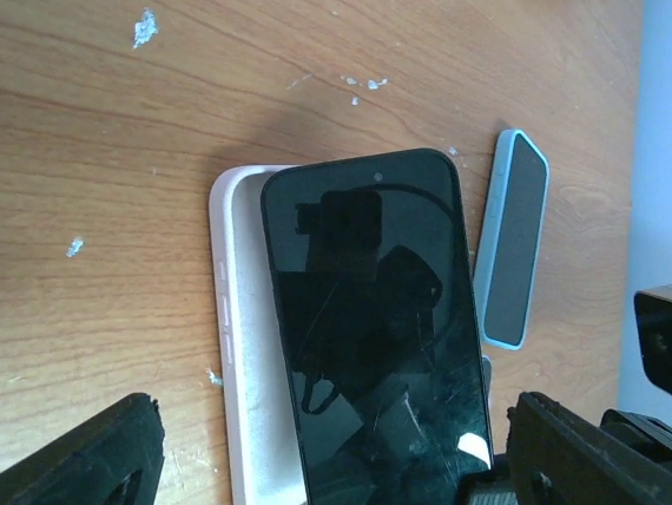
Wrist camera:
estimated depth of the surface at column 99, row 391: 139 millimetres
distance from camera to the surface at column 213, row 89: 162 millimetres
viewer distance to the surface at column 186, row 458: 162 millimetres
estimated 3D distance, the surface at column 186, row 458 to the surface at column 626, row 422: 182 millimetres
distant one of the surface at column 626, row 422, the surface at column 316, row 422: the surface at column 626, row 422
